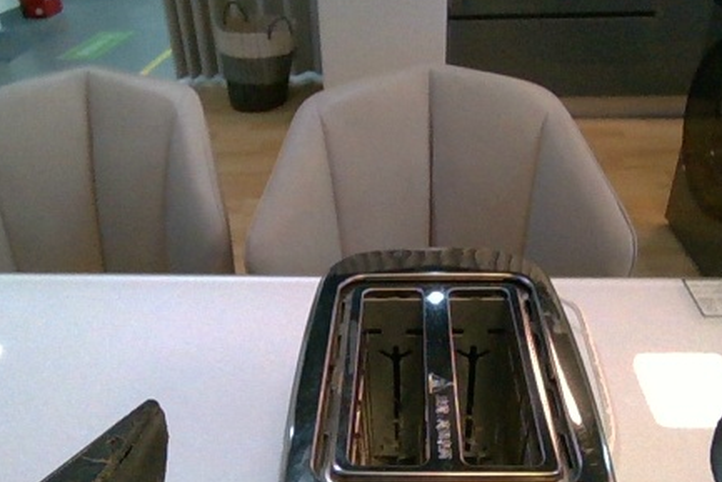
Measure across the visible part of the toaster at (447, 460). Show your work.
True size ~ 14.8 cm
Endpoints: (284, 460), (609, 460)
Apparent size = 609 - 284 = 325 px
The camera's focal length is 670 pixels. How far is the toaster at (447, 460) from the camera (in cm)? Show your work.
Depth = focal length * true size / apparent size = 670 * 14.8 / 325 = 30.5 cm
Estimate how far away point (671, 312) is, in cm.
72.4
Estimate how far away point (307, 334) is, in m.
0.387
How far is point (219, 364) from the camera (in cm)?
66.3
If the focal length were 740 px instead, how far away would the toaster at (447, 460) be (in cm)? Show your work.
Depth = focal length * true size / apparent size = 740 * 14.8 / 325 = 33.7 cm
